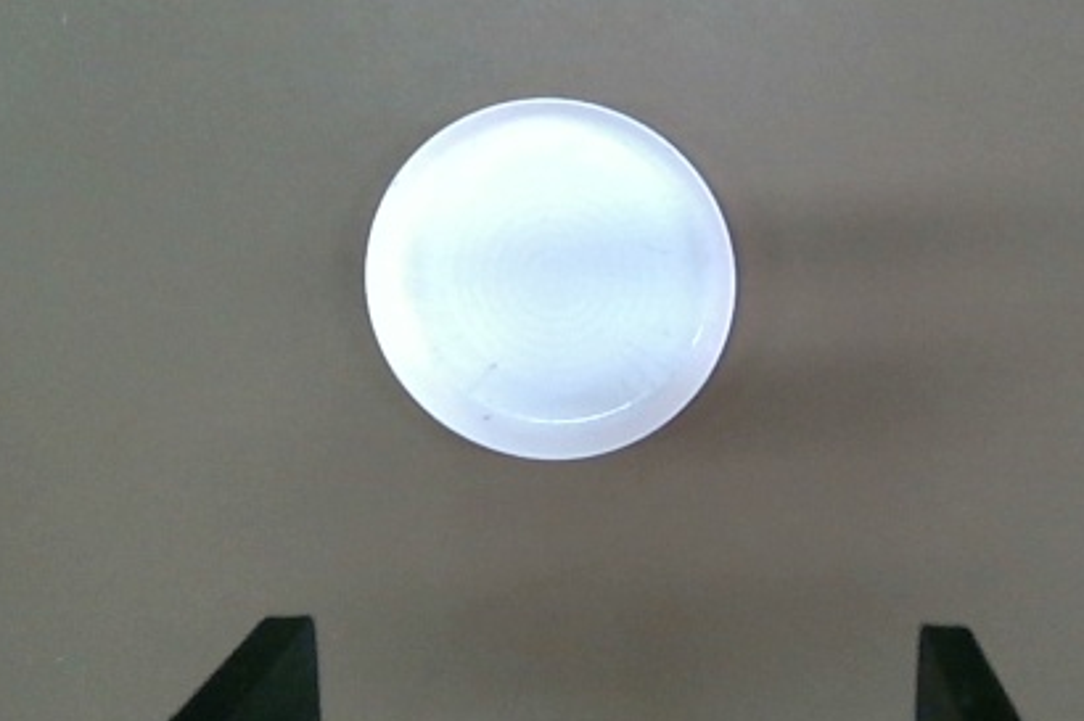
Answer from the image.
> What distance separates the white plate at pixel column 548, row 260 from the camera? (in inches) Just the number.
20.6
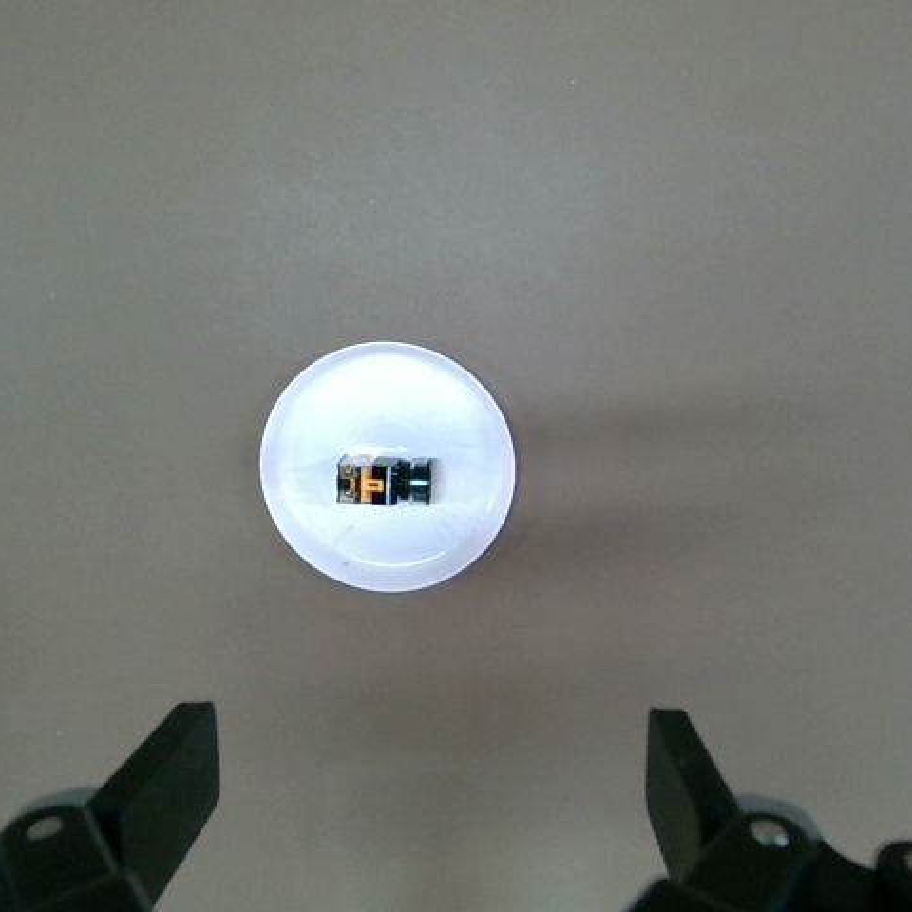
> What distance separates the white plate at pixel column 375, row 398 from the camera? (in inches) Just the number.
21.0
